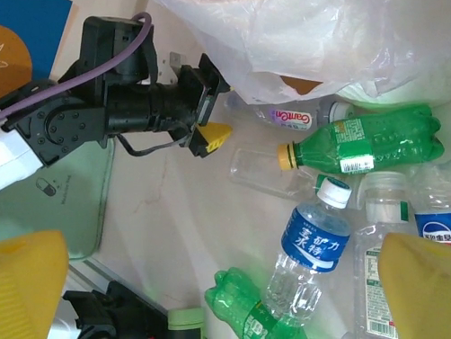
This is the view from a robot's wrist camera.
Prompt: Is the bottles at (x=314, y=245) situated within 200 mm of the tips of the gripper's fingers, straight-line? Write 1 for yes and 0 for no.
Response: 0

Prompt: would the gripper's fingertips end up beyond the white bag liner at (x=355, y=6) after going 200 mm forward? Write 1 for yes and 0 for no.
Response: 1

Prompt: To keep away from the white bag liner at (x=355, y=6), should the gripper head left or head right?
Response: left

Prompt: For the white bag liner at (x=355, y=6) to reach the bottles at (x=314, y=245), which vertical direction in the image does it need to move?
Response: down

